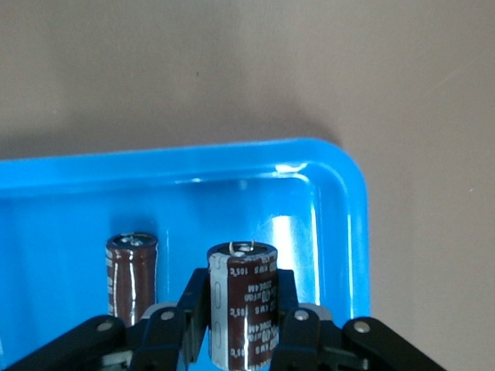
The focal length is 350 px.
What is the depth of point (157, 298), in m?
0.224
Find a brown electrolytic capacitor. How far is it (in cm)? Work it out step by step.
Location: (130, 251)
Opposite edges: (108, 279), (155, 279)
Span in pixels = 155 - 108 = 47 px
True span ≈ 2.6 cm
Depth = focal length · true span / span in pixels = 350 · 2.6 / 47 = 19.4 cm
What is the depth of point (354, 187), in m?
0.193
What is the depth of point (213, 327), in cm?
13.9
